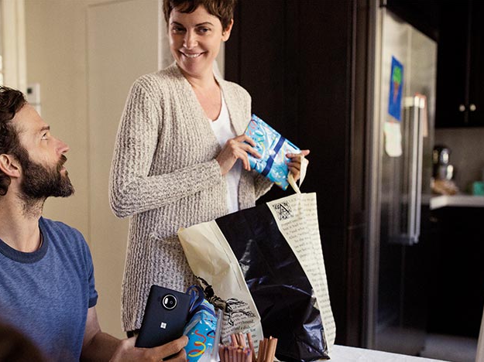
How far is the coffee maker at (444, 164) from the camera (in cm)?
430.1
